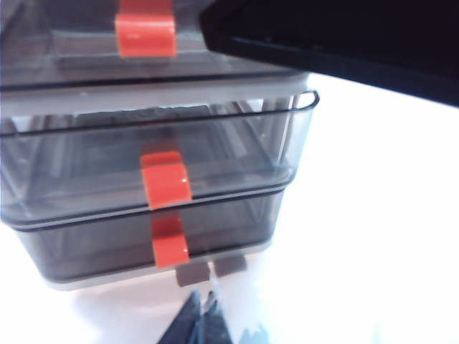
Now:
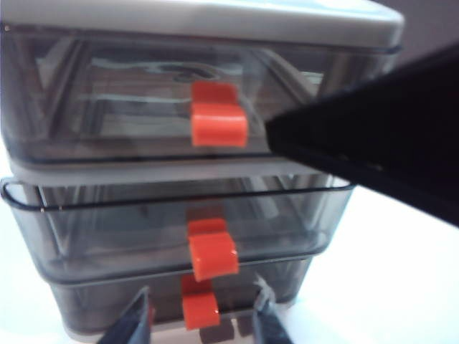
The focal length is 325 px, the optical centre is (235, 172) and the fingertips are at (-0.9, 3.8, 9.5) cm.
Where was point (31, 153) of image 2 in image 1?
out of view
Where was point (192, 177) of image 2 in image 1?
[140, 105]
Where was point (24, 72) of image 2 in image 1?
out of view
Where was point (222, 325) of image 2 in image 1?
[198, 267]
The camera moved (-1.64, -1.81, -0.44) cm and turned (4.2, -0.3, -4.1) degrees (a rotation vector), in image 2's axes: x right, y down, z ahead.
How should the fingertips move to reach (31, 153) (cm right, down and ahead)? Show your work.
Same point in image 1: out of view, so can't triangulate
Estimated depth ~ 9.6 cm
Right of the camera = (x - centre x) * depth / focal length = (31 - 235) * 9.6 / 325 = -6.0 cm
Down from the camera = (y - centre y) * depth / focal length = (153 - 172) * 9.6 / 325 = -0.6 cm
From the fingertips = (right, down, depth) - fingertips = (-6.0, -0.6, 9.6) - (-0.9, 3.8, 9.5) = (-5.1, -4.4, 0.1) cm
If I closed now, would that point be between the fingertips? no
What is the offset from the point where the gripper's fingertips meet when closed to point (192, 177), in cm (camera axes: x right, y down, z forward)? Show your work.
Same point in image 1: (140, 105)
Lens distortion: small
Corrected for the turn = (140, 105) rotated by (-4.2, 0.3, 4.1) degrees = (147, 123)
Parallax in y = 123 - 177 = -54 px
Pixels from centre = 123 - 172 = -49 px
Depth = (focal length * move down - pixels from centre * move ahead) / parallax = (325 * (-1.81) - (-49) * (-0.44)) / (-54) = (-588.25 - 21.56) / (-54) = -609.81 / (-54) = 11.3 cm
Right of the camera = (x - centre x) * depth / focal length = (192 - 235) * 11.3 / 325 = -1.5 cm
Down from the camera = (y - centre y) * depth / focal length = (177 - 172) * 11.3 / 325 = 0.2 cm
From the fingertips = (right, down, depth) - fingertips = (-1.5, 0.2, 11.3) - (-0.9, 3.8, 9.5) = (-0.6, -3.6, 1.8) cm
If I closed now, would that point be between the fingertips? no
